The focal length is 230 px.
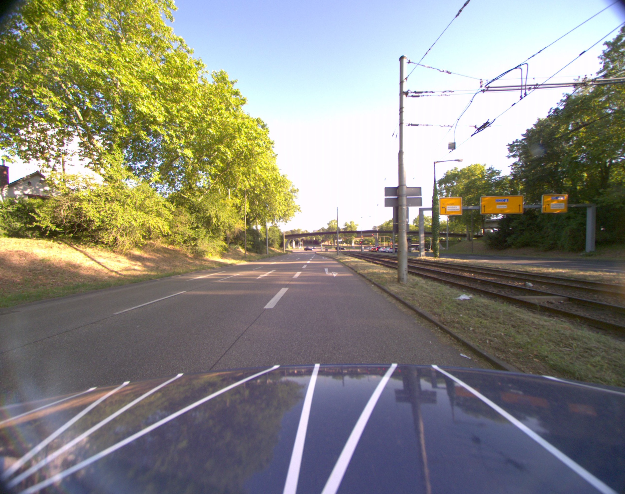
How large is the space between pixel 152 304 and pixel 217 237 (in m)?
21.1

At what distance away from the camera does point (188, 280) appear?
13.2 meters

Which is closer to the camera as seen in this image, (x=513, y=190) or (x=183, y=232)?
(x=183, y=232)

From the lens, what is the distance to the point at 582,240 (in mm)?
27988

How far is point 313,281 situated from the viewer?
36.6 ft

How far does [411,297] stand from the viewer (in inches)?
250

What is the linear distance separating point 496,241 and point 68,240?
180 ft

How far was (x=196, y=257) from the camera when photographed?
23.5 metres

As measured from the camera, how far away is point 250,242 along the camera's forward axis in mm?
42719

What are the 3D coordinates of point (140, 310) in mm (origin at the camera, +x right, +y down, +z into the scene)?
(-5031, 1859, 6743)

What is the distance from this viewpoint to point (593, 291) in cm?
782

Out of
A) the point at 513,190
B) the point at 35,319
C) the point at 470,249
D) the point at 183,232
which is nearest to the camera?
the point at 35,319

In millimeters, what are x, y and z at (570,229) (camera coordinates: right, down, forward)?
(31714, -2075, 27354)

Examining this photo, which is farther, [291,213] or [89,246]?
[291,213]

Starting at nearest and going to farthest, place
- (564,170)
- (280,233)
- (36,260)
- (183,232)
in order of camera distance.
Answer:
(36,260) < (183,232) < (564,170) < (280,233)

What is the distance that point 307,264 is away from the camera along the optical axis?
22193 mm

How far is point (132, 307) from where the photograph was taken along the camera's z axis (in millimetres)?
7136

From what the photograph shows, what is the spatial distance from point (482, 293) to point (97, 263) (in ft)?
64.0

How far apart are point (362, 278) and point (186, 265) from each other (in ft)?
50.8

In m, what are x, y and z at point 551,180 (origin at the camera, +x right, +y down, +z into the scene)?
(32.81, -9.03, 30.73)

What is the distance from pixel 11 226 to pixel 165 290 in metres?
14.9

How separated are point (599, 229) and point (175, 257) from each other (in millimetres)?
46911

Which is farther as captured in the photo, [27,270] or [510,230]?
[510,230]
